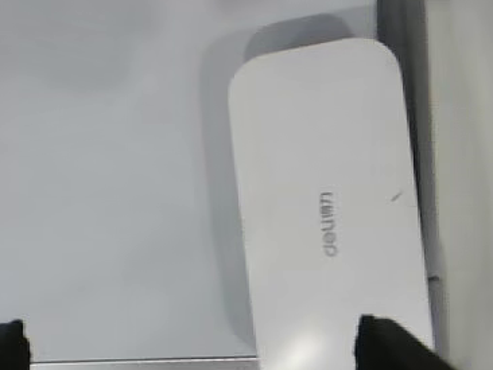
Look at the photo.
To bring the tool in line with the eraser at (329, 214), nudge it right.
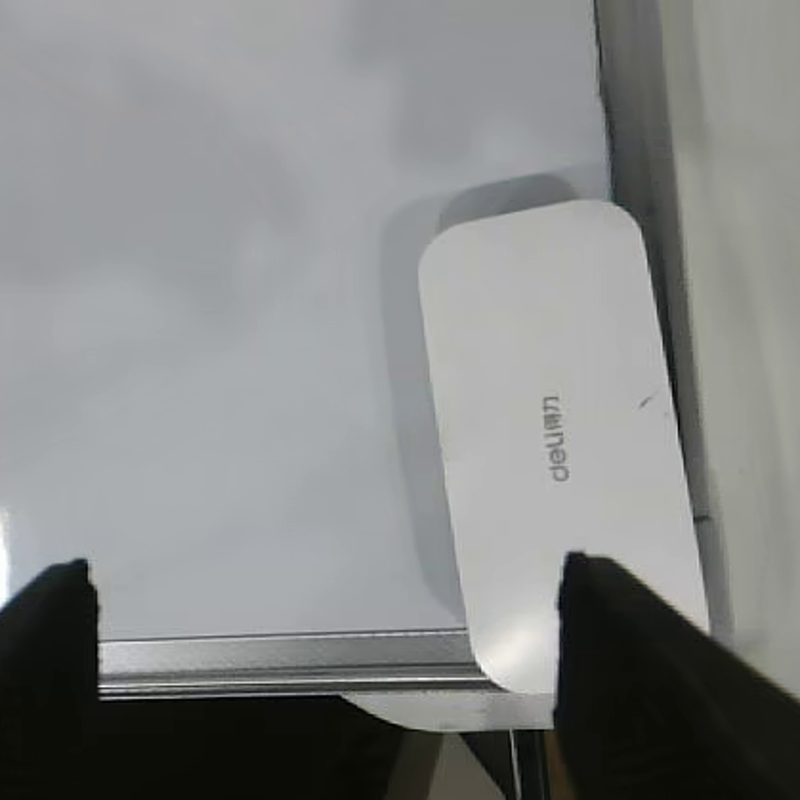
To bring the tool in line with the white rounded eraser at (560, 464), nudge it right.
